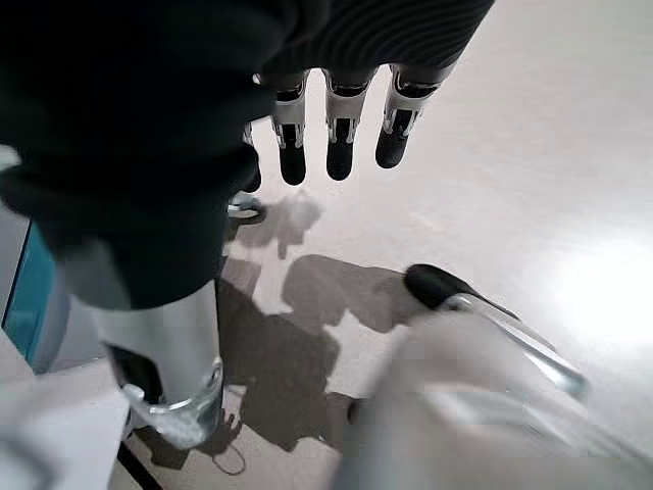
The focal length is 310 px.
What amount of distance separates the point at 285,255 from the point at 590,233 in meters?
0.58

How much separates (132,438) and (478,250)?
3.381 feet

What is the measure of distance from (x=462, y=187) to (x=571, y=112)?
213mm

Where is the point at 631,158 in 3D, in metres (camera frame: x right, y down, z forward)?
(0.505, -0.150, 0.504)

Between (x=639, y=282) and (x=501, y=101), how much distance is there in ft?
1.25

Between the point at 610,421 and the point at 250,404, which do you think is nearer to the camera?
the point at 610,421

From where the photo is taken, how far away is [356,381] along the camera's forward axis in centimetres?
67.5

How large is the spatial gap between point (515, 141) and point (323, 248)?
427 mm

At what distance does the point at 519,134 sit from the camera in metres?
0.57

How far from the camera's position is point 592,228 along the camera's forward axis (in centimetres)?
51.9

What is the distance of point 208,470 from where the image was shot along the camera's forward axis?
2.570 ft

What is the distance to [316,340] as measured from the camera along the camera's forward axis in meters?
0.71

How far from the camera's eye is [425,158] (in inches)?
25.25

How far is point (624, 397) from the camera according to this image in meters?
0.48

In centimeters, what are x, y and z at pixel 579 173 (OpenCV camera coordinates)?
(44.0, -13.2, 53.2)

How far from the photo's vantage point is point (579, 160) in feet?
1.75

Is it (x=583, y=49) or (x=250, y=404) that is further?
(x=250, y=404)

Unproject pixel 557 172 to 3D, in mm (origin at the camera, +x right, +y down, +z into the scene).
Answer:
(413, -137, 545)

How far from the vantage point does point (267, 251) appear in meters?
0.77

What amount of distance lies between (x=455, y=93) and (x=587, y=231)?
34.7 cm
